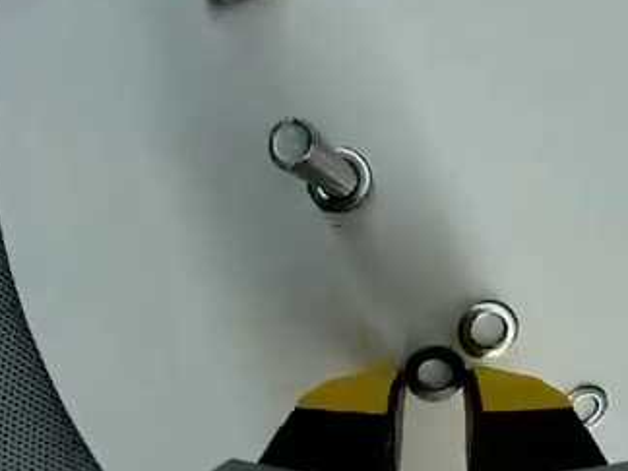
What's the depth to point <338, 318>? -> Maybe 5.3 inches.
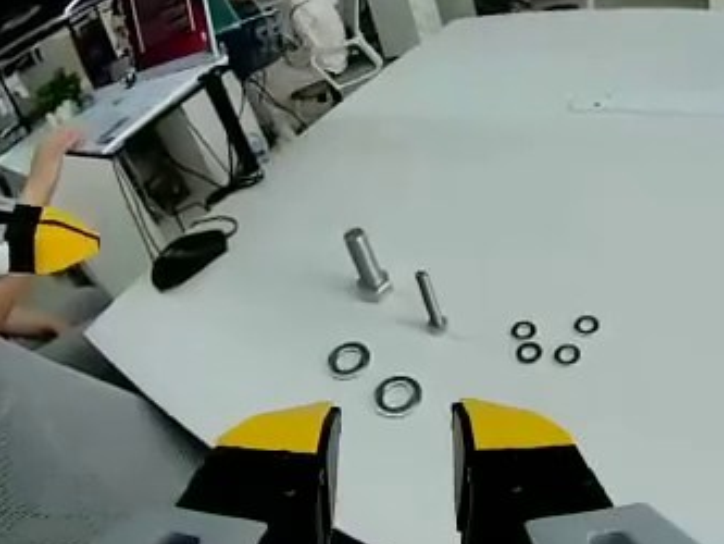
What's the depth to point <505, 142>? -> Maybe 22.0 inches.
